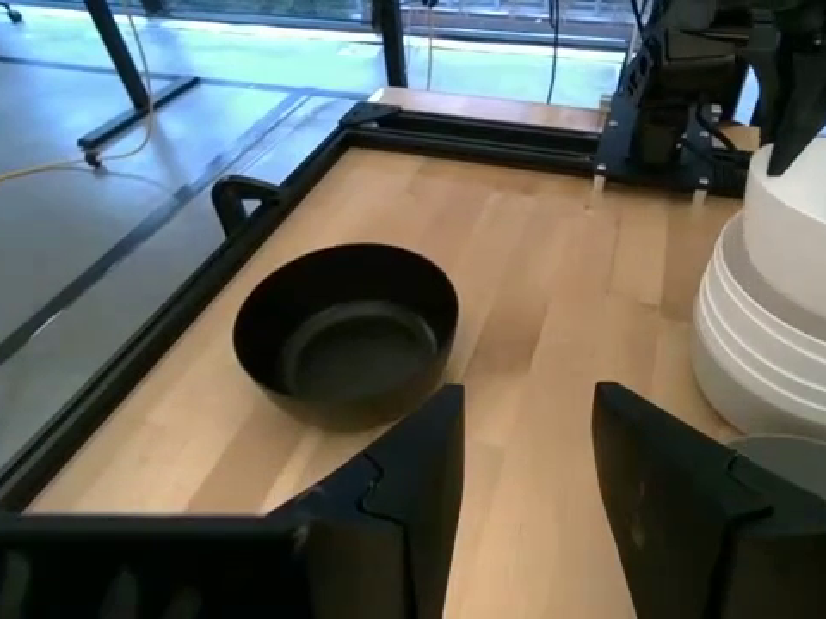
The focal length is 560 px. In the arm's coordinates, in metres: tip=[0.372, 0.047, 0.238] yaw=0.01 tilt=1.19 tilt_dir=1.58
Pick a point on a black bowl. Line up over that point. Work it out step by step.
Black bowl: pixel (345, 327)
Going straight down, the gripper lands: below the image
Error right in the image ≈ -0.120 m
Error up in the image ≈ 0.268 m
Image right, in the arm's axes = (cos(yaw), sin(yaw)) = (cos(0.01), sin(0.01)) = (1.000, 0.010)
Image up, in the arm's axes = (-sin(yaw), cos(yaw)) = (-0.010, 1.000)
Move = error right × image right + error up × image up = -0.120 × (1.000, 0.010) + 0.268 × (-0.010, 1.000) = (-0.123, 0.267) m
Goal = tip + move = (0.372, 0.047) + (-0.123, 0.267) = (0.249, 0.314) m
Distance to move = √((-0.123)² + 0.267²) = 0.294 m
Lined up to begin with (within 0.02 m)? 0.294 ≥ 0.02, so no
